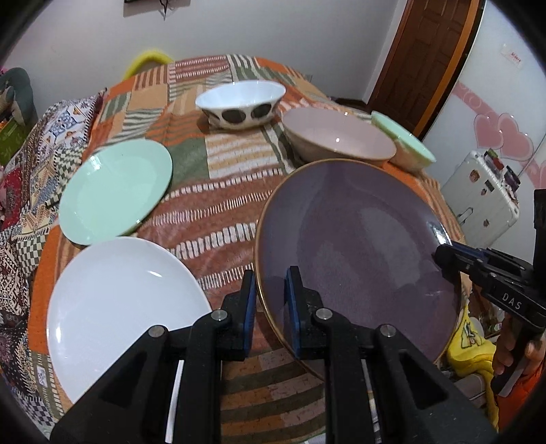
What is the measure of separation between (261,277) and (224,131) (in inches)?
9.85

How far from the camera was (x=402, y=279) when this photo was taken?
15.4 cm

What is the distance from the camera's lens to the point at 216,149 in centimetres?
26.3

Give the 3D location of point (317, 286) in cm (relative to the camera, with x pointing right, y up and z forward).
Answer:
(3.0, -4.4, 13.5)

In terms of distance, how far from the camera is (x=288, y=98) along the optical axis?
40.7 cm

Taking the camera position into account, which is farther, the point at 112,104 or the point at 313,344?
the point at 112,104

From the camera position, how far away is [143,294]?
15.1cm

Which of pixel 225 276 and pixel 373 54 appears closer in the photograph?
pixel 225 276

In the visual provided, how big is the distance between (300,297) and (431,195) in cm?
32.8

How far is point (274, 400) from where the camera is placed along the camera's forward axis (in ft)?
0.346

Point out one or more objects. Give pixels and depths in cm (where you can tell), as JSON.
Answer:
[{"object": "white case", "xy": [484, 200]}, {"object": "pinkish bowl", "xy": [336, 140], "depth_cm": 29.3}, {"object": "mint green plate", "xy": [116, 190], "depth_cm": 21.8}, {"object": "white plate", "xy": [116, 306], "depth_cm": 14.0}, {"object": "large purple plate", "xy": [358, 246], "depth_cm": 16.4}, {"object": "wooden door", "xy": [422, 57]}]

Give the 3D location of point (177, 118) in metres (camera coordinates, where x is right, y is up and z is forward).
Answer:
(-0.179, 0.192, 0.328)

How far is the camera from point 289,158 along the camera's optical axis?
260 millimetres

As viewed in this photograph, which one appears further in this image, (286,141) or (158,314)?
(286,141)

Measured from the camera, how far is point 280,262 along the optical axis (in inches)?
5.19

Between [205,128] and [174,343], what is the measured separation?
31.3 cm

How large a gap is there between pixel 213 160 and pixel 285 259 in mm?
176

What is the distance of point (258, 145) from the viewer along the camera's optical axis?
26.5cm
